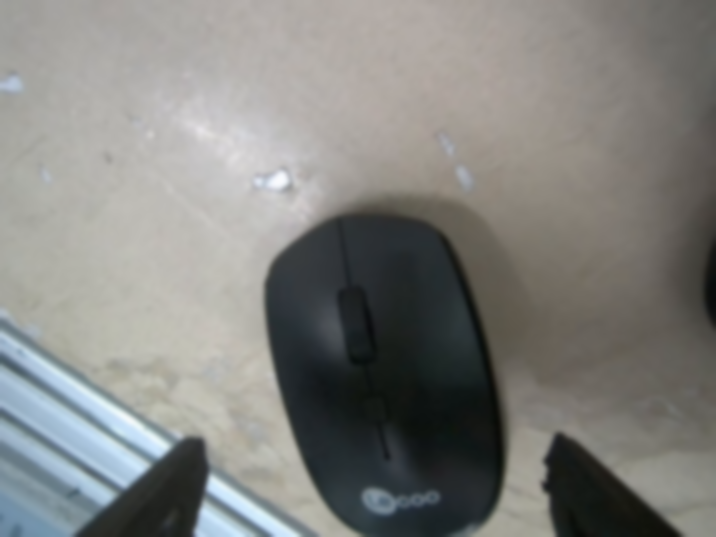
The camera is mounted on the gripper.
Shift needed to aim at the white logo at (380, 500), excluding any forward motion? Move the gripper 0.0 in to the right and 0.4 in down.
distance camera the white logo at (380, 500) Roughly 3.9 in from the viewpoint.
